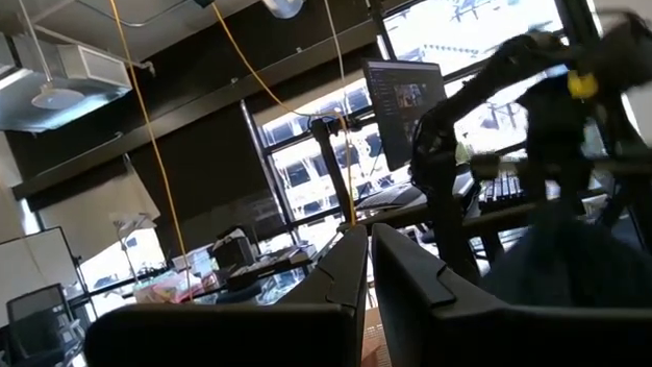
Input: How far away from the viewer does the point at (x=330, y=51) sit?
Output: 3174 millimetres
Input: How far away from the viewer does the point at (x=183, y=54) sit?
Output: 3478 millimetres
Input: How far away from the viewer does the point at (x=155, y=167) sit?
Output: 3552 millimetres
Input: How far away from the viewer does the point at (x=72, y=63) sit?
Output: 2986 millimetres
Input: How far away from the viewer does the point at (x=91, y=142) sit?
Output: 3708 millimetres
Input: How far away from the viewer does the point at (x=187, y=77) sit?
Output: 3468 millimetres
